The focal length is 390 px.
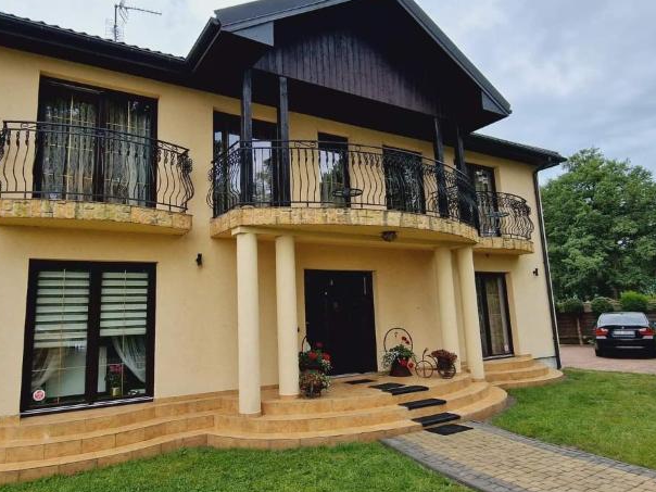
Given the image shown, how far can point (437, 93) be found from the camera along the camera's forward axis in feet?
30.2

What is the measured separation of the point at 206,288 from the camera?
6703 millimetres

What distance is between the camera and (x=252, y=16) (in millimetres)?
6201

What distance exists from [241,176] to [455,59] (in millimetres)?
5591

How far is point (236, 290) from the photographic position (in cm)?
697

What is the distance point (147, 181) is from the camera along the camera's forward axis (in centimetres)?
656

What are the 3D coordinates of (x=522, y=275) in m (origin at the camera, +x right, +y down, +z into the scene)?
(5.51, 0.84, 11.70)

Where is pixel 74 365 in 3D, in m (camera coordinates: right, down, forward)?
(-3.89, 1.82, 5.74)

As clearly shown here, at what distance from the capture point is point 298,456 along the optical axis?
4.99m

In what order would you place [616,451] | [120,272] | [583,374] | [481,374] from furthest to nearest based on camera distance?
[583,374], [481,374], [120,272], [616,451]

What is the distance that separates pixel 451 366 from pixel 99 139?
7680 millimetres

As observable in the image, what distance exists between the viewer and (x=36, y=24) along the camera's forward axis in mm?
5572

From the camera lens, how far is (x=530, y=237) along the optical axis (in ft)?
37.7

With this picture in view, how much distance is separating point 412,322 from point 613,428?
399 cm

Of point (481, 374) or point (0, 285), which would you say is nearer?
point (0, 285)

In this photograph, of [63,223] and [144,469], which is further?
[63,223]

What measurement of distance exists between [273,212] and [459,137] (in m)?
5.52

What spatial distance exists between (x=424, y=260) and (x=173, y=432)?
6.64 meters

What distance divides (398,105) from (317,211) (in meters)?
3.60

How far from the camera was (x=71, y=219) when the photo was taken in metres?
5.24

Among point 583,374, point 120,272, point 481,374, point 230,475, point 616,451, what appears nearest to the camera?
point 230,475

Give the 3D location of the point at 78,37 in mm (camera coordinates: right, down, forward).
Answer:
(-3893, -3244, 5920)

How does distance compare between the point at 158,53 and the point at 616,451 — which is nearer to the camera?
the point at 616,451
